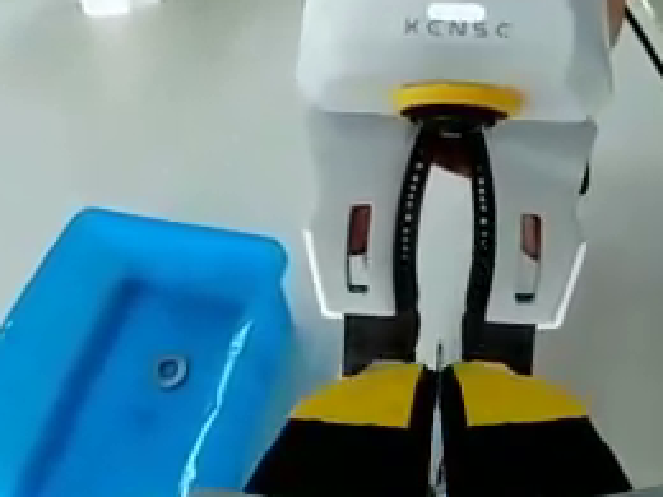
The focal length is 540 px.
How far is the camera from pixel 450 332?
255 mm

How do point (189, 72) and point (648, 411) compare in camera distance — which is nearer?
point (648, 411)

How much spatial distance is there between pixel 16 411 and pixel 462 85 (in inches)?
9.66

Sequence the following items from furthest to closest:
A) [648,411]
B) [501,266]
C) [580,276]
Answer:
1. [580,276]
2. [648,411]
3. [501,266]

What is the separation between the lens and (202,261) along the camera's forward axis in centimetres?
25.8

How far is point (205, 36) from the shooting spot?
0.510m

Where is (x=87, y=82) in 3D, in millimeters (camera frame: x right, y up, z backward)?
(-245, 146, -475)

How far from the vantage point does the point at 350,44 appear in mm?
93

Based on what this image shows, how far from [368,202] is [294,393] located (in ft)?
0.398

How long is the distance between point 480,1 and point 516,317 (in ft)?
0.323

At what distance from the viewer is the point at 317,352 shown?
0.845ft

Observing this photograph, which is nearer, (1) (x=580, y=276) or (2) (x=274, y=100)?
(1) (x=580, y=276)

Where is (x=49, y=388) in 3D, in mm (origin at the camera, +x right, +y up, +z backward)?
(-143, -77, -242)

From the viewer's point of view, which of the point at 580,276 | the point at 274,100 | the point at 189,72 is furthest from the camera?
the point at 189,72

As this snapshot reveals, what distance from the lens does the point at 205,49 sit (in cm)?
48.6

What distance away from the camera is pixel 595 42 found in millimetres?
98

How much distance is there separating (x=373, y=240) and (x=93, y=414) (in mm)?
178

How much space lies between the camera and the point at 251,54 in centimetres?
46.7

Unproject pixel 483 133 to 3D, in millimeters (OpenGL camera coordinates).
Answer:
(43, 32, -146)

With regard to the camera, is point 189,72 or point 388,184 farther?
point 189,72

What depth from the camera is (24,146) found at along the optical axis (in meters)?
0.412

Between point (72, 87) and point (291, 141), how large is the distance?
0.851 ft

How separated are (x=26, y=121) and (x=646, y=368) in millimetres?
512
